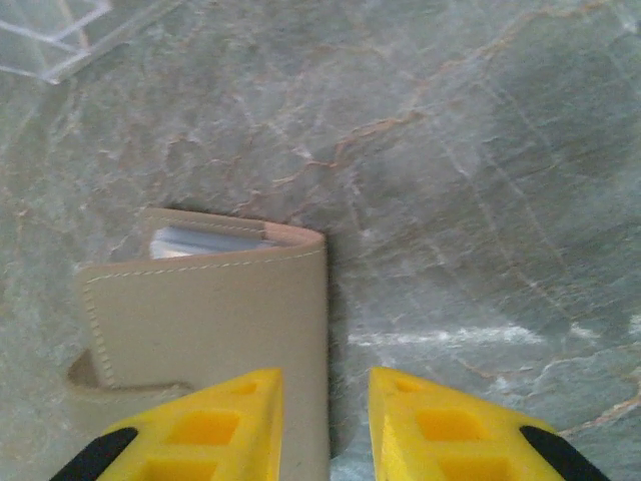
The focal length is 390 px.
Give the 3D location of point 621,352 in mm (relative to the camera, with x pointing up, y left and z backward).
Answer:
(-29, -75, -98)

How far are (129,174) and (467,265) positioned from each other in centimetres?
14.0

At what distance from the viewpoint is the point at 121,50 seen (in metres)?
0.148

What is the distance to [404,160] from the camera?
0.360 ft

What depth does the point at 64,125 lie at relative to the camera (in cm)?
17.8

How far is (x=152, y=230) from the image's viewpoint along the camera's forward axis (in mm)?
167

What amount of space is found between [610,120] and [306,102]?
77 millimetres

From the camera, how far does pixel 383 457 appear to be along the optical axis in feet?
0.242

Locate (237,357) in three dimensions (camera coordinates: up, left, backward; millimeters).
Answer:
(-37, 27, -121)

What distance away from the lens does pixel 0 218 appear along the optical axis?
23.4 cm

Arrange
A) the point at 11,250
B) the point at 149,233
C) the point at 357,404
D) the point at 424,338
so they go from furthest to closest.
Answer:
the point at 11,250, the point at 149,233, the point at 357,404, the point at 424,338

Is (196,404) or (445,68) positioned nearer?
(196,404)

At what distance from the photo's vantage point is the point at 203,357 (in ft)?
0.390

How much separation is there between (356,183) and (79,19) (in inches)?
5.22

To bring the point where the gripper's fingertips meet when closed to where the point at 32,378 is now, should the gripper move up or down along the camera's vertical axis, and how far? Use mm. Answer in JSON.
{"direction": "down", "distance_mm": 67}

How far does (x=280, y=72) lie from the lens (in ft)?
0.392

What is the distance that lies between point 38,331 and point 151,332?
200 mm

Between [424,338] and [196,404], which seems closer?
[196,404]

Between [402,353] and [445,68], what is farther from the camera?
[402,353]

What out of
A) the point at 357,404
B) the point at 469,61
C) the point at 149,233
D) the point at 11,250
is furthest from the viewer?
the point at 11,250

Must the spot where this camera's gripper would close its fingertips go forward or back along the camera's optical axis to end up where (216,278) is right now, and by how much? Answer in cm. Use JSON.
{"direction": "forward", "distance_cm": 1.8}

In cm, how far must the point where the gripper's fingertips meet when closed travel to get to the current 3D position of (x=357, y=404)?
5.8

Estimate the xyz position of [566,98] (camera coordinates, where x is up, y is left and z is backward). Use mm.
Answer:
(32, -55, -88)

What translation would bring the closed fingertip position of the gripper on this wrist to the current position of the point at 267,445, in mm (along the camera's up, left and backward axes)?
(-4, 11, 20)

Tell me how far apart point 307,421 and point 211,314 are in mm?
54

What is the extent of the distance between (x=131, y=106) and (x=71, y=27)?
0.139 ft

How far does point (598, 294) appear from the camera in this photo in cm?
9.7
